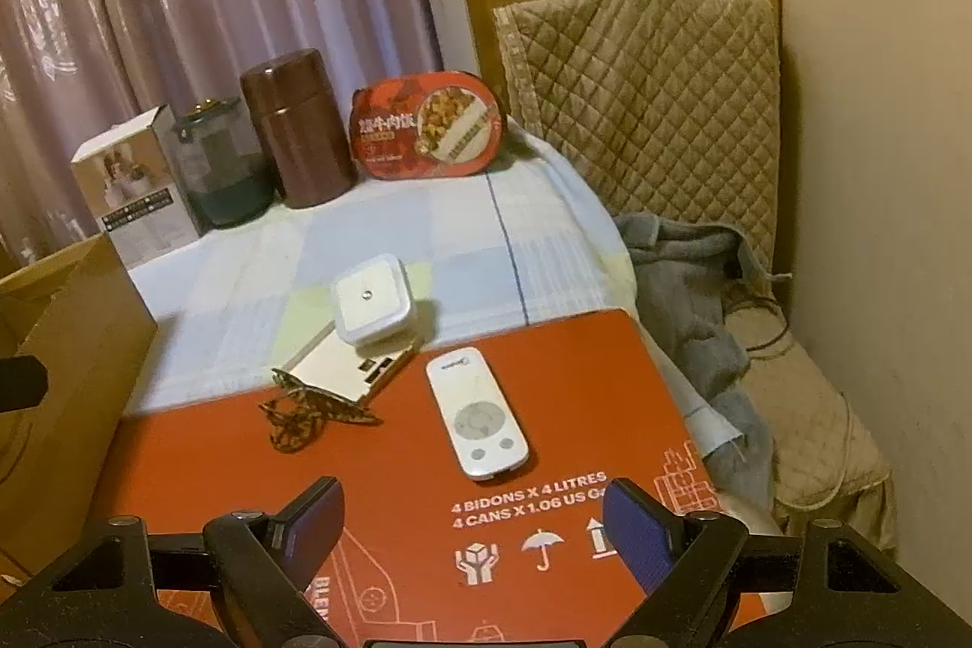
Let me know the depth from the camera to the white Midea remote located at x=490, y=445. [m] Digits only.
0.335

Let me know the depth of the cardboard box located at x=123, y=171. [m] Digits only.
0.602

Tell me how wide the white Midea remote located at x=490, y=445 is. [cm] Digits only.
4.2

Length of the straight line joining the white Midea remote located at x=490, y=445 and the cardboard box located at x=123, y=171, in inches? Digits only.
24.0

